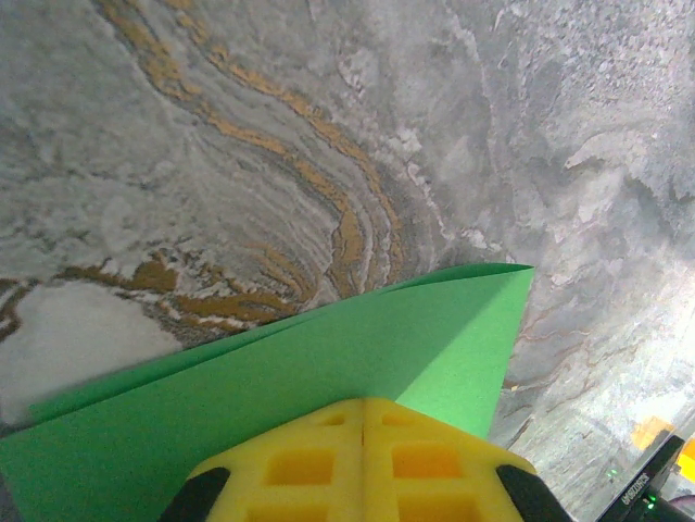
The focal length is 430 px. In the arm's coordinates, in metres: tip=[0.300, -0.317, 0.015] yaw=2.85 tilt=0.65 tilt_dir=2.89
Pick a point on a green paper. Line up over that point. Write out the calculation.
Green paper: pixel (424, 343)
Going straight down, the gripper lands at: (355, 419)
Gap right in the image: about 0.017 m
Gap up in the image: about 0.014 m
Image right, in the arm's axes = (cos(yaw), sin(yaw)) = (cos(2.85), sin(2.85)) = (-0.958, 0.287)
Image up, in the arm's axes = (-sin(yaw), cos(yaw)) = (-0.287, -0.958)
Move = gap right * image right + gap up * image up = 0.017 * (-0.958, 0.287) + 0.014 * (-0.287, -0.958) = (-0.020, -0.009) m
New position = tip + move = (0.300, -0.317) + (-0.020, -0.009) = (0.280, -0.326) m
Length of the move = sqrt((-0.020)^2 + (-0.009)^2) = 0.022 m
Lined up already (within 0.02 m)? 0.022 >= 0.02, so no
